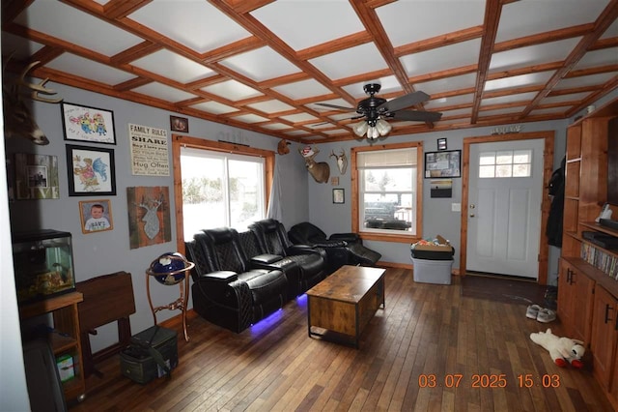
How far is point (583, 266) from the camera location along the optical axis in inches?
104

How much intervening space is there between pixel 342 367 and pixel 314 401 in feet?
1.45

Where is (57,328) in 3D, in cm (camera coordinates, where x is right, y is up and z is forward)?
(-199, -96, 230)

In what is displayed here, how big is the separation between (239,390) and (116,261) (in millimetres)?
1666

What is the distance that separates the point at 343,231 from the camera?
18.5 feet

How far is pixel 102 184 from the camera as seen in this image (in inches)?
105

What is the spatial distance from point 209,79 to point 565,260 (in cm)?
385

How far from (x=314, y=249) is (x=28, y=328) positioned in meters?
3.15

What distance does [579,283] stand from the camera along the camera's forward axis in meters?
2.59

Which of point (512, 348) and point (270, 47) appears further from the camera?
point (512, 348)

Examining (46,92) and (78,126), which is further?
(78,126)

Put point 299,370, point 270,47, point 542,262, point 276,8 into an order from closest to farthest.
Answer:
point 276,8
point 270,47
point 299,370
point 542,262

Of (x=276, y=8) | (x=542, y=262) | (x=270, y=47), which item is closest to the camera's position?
(x=276, y=8)

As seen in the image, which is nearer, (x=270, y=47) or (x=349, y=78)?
(x=270, y=47)

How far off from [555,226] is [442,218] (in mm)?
1417

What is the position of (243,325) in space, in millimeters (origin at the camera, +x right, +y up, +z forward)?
(-658, -1204, 2938)

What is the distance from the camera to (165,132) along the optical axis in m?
3.22

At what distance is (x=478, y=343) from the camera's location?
8.90ft

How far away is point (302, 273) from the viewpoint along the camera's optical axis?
12.5 feet

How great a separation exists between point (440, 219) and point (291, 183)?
2658 millimetres

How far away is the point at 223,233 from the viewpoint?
145 inches

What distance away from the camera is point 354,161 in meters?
5.41

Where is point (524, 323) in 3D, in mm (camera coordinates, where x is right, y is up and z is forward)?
(2278, -1239, 3072)
